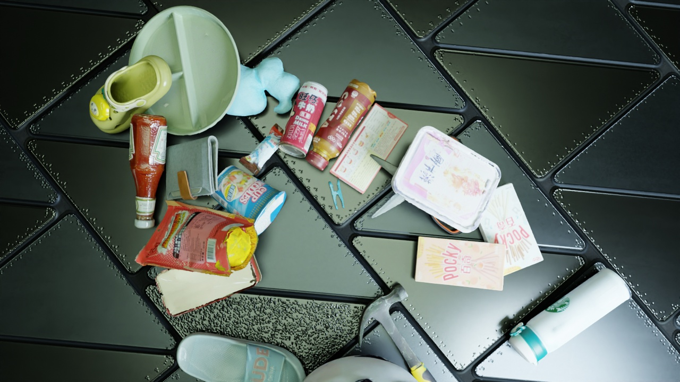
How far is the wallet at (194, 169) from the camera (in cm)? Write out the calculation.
Endpoints: (192, 140), (191, 199)
Actual size: about 10.5 cm
Size in the image = sqrt((192 - 191)^2 + (199 - 140)^2) = 59 px
Focal length: about 490 px
Depth = focal length * actual size / size in the image = 490 * 10.5 / 59 = 87.2 cm
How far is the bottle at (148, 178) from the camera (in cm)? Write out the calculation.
Endpoints: (148, 114), (145, 228)
Actual size: about 20.6 cm
Size in the image = sqrt((148 - 145)^2 + (228 - 114)^2) = 114 px
Depth = focal length * actual size / size in the image = 490 * 20.6 / 114 = 88.5 cm
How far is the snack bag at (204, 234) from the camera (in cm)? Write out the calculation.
Endpoints: (152, 234), (256, 247)
Actual size: about 18.0 cm
Size in the image = sqrt((256 - 152)^2 + (247 - 234)^2) = 105 px
Depth = focal length * actual size / size in the image = 490 * 18.0 / 105 = 84.0 cm
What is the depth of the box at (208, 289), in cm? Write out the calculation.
Endpoints: (161, 296), (257, 264)
Actual size: about 18.1 cm
Size in the image = sqrt((257 - 161)^2 + (296 - 264)^2) = 101 px
Depth = focal length * actual size / size in the image = 490 * 18.1 / 101 = 87.8 cm
